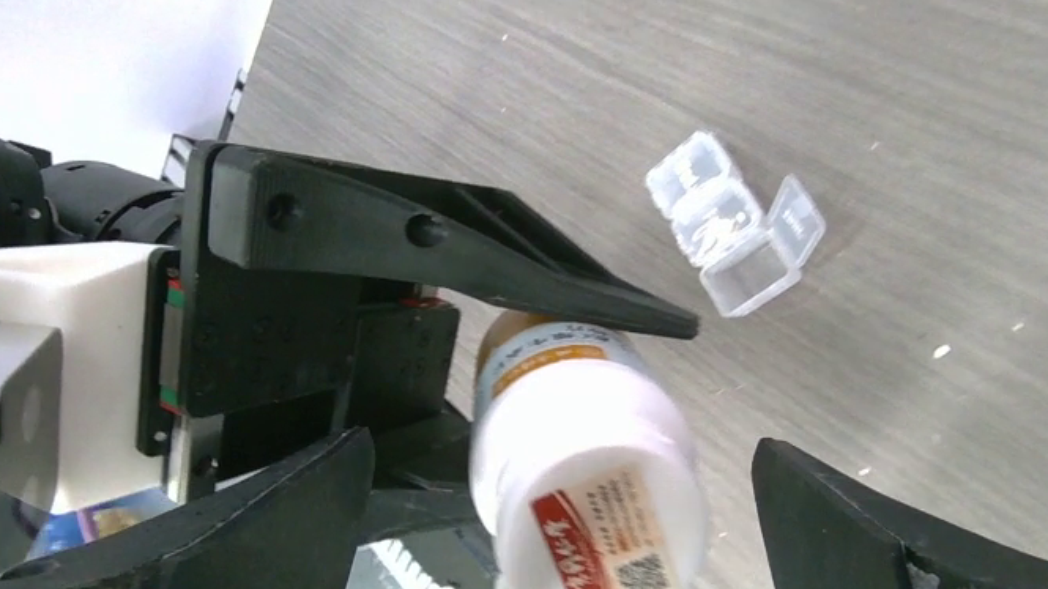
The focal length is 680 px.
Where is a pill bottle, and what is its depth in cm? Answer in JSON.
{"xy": [582, 457], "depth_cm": 12.4}
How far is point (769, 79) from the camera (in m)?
0.331
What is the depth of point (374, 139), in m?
0.498
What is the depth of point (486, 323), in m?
0.435
